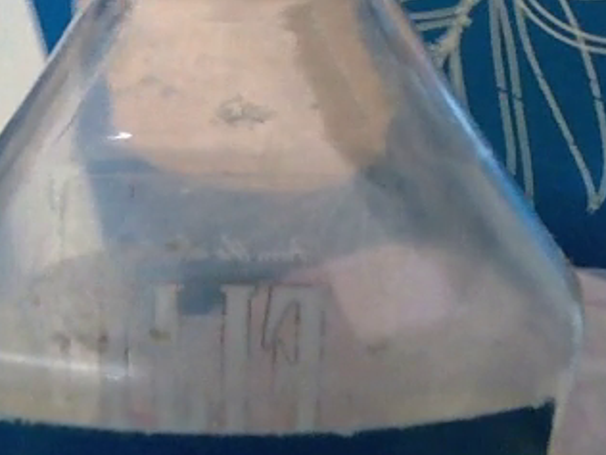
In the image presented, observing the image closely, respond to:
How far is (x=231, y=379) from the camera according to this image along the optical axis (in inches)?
2.06

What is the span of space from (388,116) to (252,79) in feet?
0.038

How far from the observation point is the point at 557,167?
322 millimetres

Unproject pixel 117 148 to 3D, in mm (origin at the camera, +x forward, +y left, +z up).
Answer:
(59, 15, 6)

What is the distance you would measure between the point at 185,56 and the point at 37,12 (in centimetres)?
36.1

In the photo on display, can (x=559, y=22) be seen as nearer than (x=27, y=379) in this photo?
No

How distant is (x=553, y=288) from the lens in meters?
0.063

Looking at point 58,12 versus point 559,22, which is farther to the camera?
point 58,12

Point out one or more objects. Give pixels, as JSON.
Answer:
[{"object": "clear Fiji bottle", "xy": [261, 308]}]

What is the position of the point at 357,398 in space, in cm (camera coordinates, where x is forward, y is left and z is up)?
(5.3, -0.4, -1.2)

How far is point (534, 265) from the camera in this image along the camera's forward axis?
6.2cm

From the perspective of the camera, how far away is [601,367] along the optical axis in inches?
12.57

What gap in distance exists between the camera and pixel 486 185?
6.4 centimetres

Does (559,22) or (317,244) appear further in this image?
(559,22)

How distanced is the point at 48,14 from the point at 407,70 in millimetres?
357

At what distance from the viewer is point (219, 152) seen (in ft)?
0.188

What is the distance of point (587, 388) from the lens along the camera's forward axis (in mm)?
328
